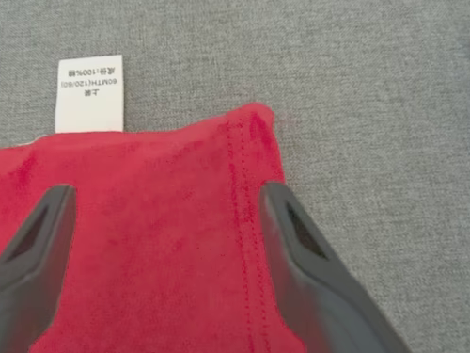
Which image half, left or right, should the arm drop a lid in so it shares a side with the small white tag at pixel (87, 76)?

Left.

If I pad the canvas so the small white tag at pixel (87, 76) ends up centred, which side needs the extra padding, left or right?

Left.

